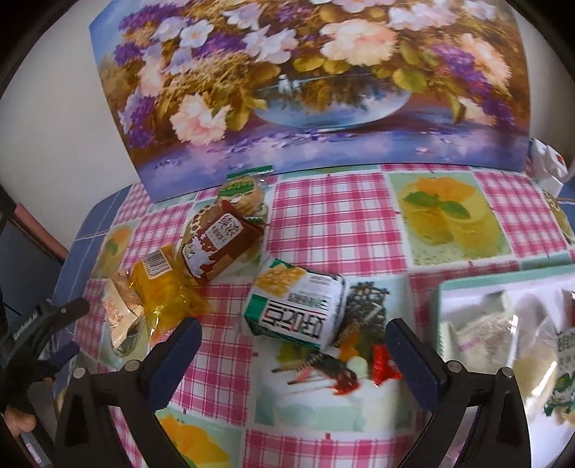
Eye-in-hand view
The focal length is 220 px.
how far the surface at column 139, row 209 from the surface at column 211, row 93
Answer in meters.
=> 0.264 m or so.
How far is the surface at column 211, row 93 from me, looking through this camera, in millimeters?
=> It's 193 mm away.
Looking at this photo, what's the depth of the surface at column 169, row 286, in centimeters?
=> Estimated at 17.0 cm.
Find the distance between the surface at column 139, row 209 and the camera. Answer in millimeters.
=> Around 339 mm.
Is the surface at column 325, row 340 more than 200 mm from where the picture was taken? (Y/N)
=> N
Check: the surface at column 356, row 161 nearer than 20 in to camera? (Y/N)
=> Y
